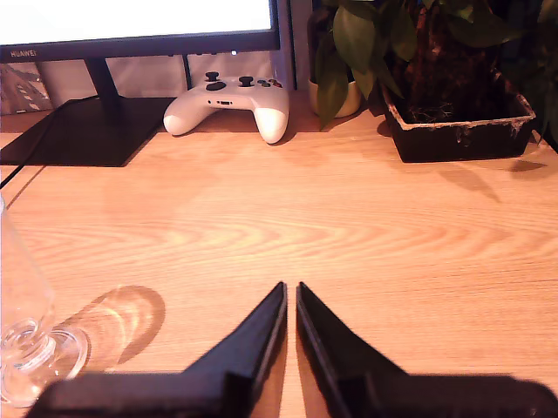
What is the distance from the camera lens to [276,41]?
40.3cm

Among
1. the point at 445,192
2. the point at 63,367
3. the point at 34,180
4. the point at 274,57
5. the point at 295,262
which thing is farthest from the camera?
the point at 274,57

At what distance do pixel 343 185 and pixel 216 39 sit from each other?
195 millimetres

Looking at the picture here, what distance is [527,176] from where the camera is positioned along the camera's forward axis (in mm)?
368

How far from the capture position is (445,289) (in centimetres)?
27.3

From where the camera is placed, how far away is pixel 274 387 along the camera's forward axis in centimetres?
10.0

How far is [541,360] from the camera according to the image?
0.227 metres

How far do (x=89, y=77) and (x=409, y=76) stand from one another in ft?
1.522

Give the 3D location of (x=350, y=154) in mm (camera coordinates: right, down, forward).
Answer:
(72, -59, 427)

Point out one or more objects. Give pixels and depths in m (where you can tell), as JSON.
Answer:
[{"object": "mug", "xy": [25, 334]}, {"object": "black plant pot", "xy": [458, 131], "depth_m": 0.375}, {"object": "white game controller", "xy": [228, 104], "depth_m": 0.478}]

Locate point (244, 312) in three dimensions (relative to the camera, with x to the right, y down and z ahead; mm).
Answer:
(-27, 71, 272)

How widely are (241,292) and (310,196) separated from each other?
0.412 feet

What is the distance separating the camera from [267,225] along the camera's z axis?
13.55 inches

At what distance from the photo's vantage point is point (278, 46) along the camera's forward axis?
40.8 cm

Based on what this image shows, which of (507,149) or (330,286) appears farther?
(507,149)

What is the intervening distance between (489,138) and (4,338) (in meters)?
0.424

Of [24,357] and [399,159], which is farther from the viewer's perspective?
[399,159]

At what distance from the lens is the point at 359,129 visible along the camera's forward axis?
47.1 centimetres
